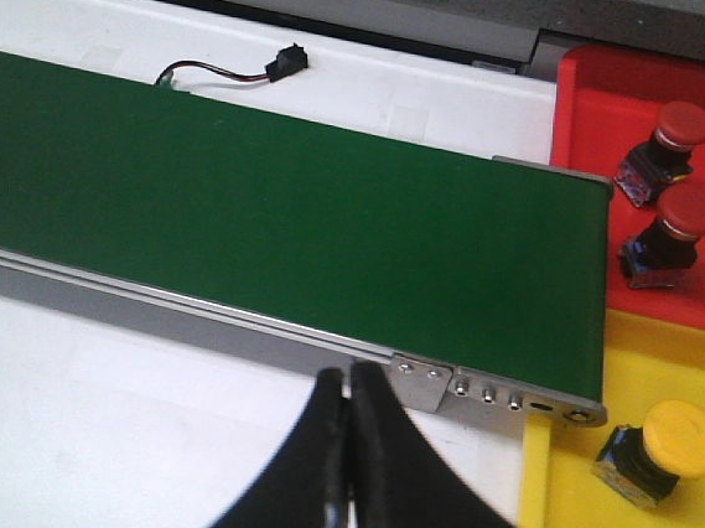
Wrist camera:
**For this photo, is the point at <319, 467> or the point at <276, 269> closer to the camera? Return JSON.**
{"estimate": "point at <319, 467>"}

**Estimate how far from the lens the point at <346, 273> is. I need it in millimetres. Return JSON.**
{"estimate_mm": 351}

**So how far away from us is the point at <109, 186> in this picture (millimetres)? Return JSON.**
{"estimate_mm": 376}

**does the point at <540, 136> sit closer to the lens than the point at <528, 208> does
Return JSON.**
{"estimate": false}

**How far is the point at <109, 186> away from the point at <528, 208> (millimetres)? Return JSON.**
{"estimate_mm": 260}

**What's the depth of the point at <612, 129> in this frame (millimetres)? Return JSON.**
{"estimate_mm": 516}

**Could you work out the distance between the point at <276, 269> and the point at <612, 129> (millimetres)? Return JSON.**
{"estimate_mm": 331}

